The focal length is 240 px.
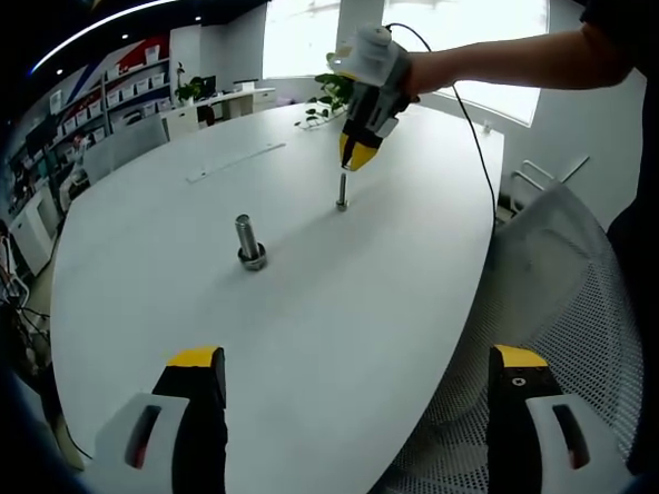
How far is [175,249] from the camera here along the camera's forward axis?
296 millimetres

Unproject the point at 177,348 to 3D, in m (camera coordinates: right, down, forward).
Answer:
(-0.158, 0.102, 0.188)

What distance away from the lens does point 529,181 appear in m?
0.95

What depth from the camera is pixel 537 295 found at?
188 mm

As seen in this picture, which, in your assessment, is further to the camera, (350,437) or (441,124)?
(441,124)

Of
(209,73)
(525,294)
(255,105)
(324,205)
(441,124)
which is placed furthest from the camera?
(209,73)

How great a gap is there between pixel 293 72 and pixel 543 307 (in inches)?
152.33

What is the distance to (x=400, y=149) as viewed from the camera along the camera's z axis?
0.64 metres

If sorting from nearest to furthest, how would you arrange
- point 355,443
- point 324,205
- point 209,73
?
point 355,443 < point 324,205 < point 209,73

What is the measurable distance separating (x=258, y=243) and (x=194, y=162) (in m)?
0.46

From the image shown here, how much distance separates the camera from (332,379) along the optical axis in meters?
0.18

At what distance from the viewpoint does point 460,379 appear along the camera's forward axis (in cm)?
17.0

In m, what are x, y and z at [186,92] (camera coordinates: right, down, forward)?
(-1.708, -1.772, 1.924)

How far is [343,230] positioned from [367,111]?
172 millimetres

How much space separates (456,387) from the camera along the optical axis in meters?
0.17

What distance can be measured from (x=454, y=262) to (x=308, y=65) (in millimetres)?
3537

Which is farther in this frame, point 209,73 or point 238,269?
point 209,73

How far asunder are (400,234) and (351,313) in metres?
0.15

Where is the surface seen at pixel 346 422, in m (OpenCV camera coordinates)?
(0.011, 0.140, 0.150)

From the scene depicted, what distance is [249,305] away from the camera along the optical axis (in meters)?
0.23

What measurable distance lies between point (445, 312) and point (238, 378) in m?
0.22

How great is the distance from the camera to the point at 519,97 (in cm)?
134.4

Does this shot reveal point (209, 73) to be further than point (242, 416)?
Yes
